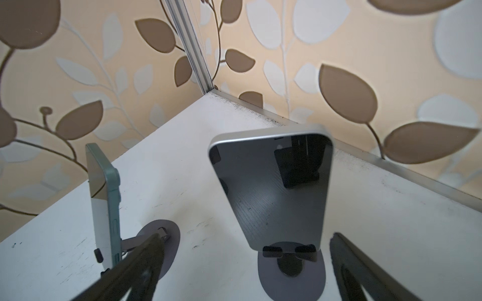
For a straight-on approach to the round grey phone stand near <292, 273>, shift the end effector six centimetres right and fourteen centimetres down.
The approach-axis offset between the TCP and the round grey phone stand near <292, 273> is six centimetres.
